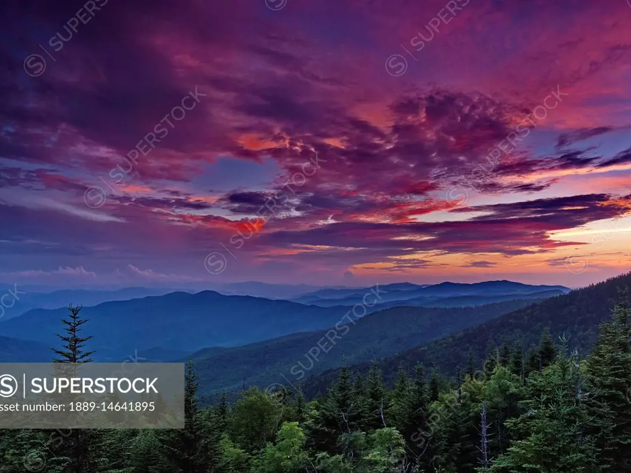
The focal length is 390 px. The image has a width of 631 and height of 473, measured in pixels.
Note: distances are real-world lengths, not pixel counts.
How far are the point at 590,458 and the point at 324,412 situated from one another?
19.8 meters

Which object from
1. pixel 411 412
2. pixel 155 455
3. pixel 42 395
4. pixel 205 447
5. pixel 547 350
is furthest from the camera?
pixel 547 350

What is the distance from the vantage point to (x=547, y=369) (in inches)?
1427

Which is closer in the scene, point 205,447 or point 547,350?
point 205,447

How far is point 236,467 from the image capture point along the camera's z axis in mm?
37974

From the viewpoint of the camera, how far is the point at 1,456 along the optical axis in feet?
71.3

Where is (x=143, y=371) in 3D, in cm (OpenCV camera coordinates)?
(-1554, 1223, 3573)

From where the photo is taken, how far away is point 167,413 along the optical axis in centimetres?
3466

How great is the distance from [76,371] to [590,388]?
29.1 metres

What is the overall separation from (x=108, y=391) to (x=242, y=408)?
24.8 metres

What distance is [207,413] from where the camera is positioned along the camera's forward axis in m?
27.5

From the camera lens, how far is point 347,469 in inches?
999

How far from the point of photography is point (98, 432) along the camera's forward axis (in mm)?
19714

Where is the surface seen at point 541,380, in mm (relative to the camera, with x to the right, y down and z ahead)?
(15702, 10020, 26586)

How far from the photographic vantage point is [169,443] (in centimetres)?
2519

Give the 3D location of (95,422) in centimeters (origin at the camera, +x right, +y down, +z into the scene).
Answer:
(-1105, 935, 1986)

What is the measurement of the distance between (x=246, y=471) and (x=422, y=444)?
17.2m

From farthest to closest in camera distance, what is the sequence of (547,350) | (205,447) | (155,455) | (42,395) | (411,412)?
(547,350)
(411,412)
(155,455)
(205,447)
(42,395)

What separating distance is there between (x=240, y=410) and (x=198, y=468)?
35.7m

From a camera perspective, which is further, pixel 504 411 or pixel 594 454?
pixel 504 411

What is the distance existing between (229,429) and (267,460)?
26928 mm

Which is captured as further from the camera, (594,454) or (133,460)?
(133,460)

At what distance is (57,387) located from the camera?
1867 centimetres
